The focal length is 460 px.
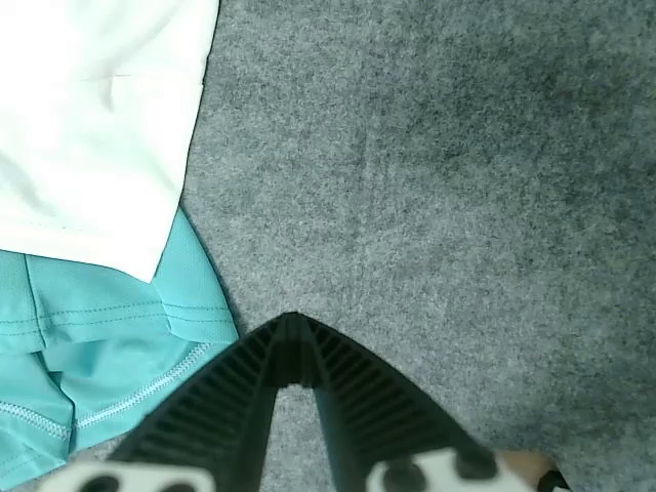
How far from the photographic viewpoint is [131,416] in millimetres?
264

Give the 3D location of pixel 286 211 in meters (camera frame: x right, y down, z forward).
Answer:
(-0.020, -0.018, 0.233)

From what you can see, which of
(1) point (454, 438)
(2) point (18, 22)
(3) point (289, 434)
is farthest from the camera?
(3) point (289, 434)

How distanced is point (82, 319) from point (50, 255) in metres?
0.036

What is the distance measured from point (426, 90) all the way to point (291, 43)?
66 mm

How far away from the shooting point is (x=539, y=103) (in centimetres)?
21.3

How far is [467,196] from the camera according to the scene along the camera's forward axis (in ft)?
0.736

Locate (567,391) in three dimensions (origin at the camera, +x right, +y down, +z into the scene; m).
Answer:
(0.126, 0.075, 0.242)

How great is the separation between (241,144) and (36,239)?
0.352 ft

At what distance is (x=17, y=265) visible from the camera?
0.725ft

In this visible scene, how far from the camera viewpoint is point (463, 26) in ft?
0.681

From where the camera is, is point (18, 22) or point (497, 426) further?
point (497, 426)

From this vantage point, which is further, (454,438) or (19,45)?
(19,45)

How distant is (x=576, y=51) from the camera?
0.207m

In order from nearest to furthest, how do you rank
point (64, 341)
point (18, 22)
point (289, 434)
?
1. point (18, 22)
2. point (64, 341)
3. point (289, 434)

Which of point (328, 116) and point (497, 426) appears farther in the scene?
point (497, 426)

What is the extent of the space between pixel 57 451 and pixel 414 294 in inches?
8.61

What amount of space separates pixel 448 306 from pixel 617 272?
0.272ft

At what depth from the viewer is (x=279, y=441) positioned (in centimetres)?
26.2

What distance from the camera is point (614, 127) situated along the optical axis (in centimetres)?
21.3

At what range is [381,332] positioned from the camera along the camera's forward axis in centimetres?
24.2

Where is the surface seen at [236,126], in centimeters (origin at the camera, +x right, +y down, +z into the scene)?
(-4.4, -5.9, 22.6)

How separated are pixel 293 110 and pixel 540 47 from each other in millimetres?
115
